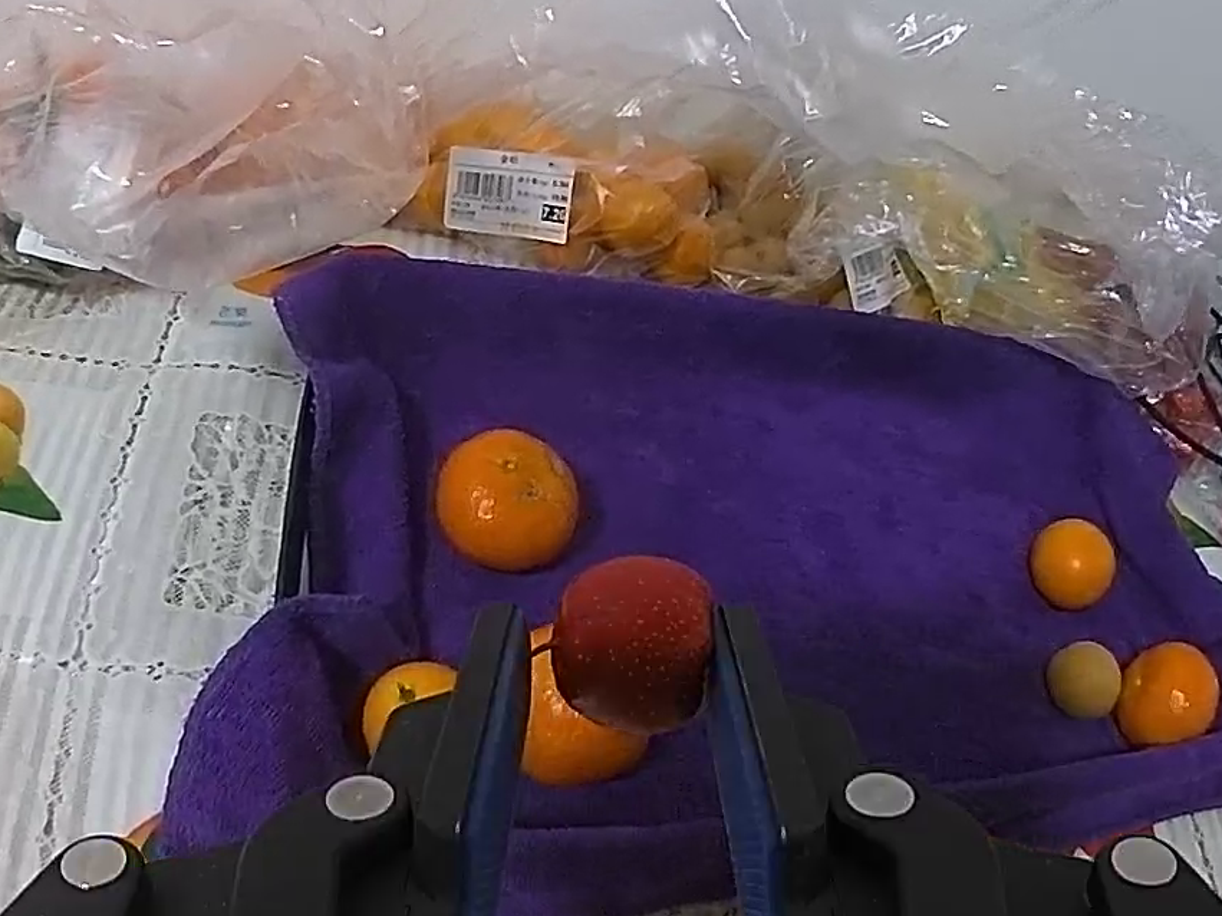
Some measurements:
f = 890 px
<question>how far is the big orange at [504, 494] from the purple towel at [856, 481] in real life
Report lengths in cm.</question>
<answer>15 cm.</answer>
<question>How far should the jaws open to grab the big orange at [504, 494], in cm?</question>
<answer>4 cm.</answer>
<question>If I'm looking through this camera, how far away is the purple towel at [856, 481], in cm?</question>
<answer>33 cm.</answer>
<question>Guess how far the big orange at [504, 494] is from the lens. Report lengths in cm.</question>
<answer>25 cm.</answer>
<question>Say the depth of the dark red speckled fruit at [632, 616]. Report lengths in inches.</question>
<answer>4 in.</answer>
